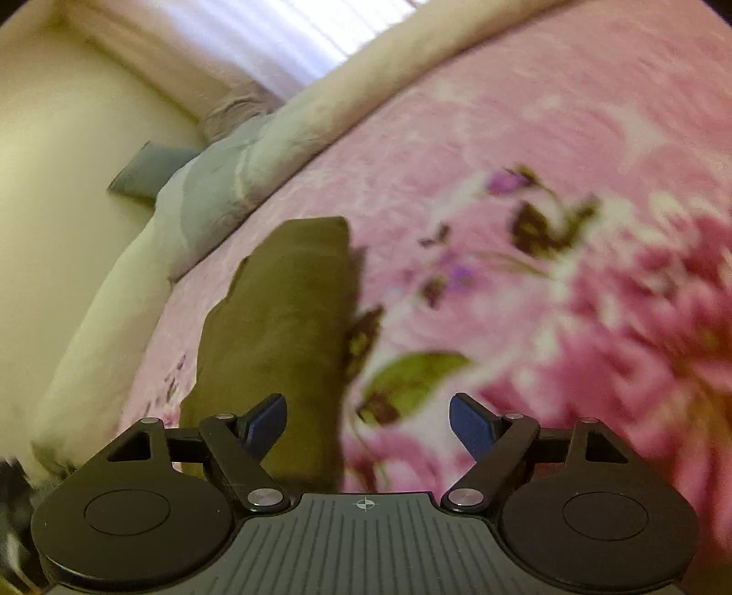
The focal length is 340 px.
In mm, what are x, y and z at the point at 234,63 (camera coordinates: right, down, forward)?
(-635, -1219, 1213)

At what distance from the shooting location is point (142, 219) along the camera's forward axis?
118.3 centimetres

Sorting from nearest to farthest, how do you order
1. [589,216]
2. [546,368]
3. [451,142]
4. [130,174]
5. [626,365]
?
[626,365], [546,368], [589,216], [451,142], [130,174]

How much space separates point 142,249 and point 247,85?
0.902 meters

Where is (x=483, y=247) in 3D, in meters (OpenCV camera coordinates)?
(0.078, -0.048, 0.219)

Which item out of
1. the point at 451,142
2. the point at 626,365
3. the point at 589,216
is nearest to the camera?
the point at 626,365

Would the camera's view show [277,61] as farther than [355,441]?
Yes

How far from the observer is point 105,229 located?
1062 millimetres

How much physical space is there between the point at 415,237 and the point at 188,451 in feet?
0.799

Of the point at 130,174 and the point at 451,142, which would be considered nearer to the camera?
the point at 451,142

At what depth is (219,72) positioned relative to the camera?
4.077ft

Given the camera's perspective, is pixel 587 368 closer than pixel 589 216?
Yes

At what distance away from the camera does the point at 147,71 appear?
1.175m

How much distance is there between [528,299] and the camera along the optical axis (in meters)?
0.172

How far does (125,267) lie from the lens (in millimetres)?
1036

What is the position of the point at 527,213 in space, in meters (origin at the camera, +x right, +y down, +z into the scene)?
(0.107, -0.071, 0.206)

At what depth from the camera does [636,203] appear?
0.484 ft

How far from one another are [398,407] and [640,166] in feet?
0.733

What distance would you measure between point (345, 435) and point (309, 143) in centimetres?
66.2

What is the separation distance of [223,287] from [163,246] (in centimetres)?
63.2

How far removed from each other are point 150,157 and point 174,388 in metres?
1.179

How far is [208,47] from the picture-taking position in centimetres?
113.5

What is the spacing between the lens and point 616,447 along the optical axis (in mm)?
65
